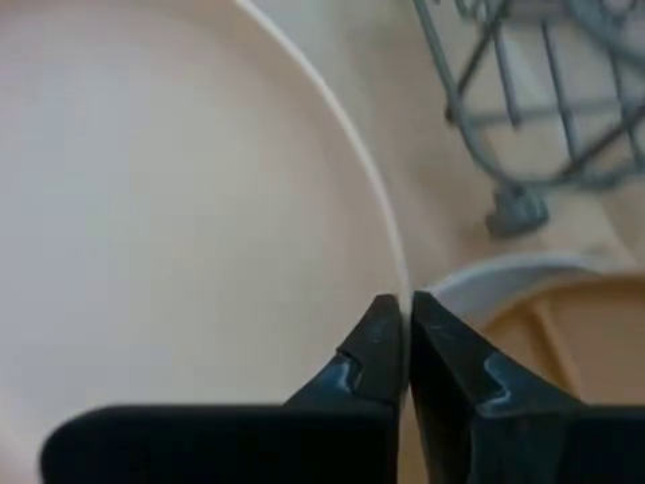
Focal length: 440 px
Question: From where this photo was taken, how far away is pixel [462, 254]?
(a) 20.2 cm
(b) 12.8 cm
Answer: (a) 20.2 cm

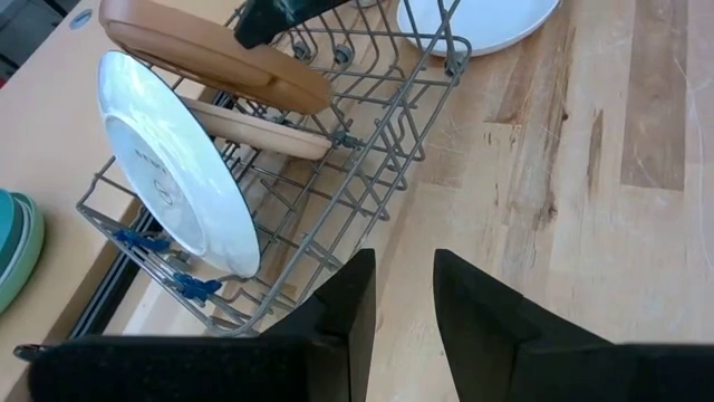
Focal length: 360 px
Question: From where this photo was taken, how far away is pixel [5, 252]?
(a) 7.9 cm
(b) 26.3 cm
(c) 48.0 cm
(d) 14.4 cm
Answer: (c) 48.0 cm

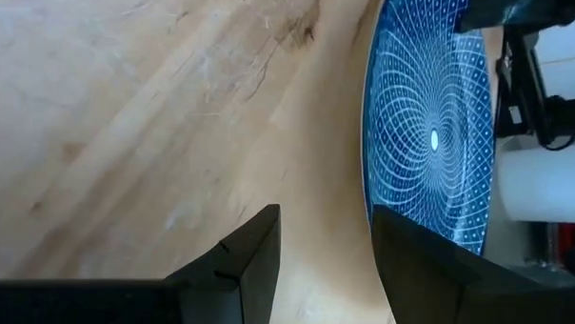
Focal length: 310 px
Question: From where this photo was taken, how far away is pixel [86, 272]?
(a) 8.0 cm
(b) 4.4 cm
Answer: (a) 8.0 cm

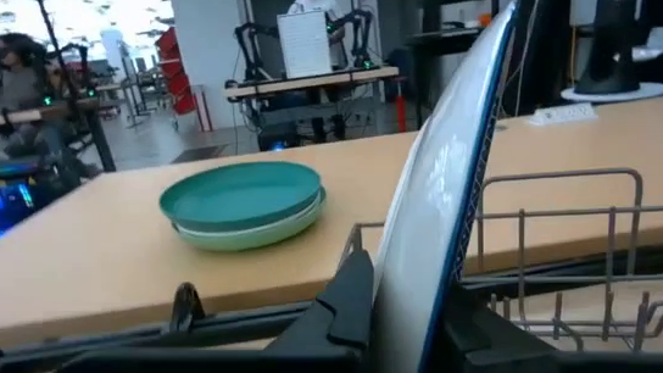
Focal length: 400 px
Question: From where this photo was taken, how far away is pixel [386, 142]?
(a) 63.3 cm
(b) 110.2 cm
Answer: (b) 110.2 cm

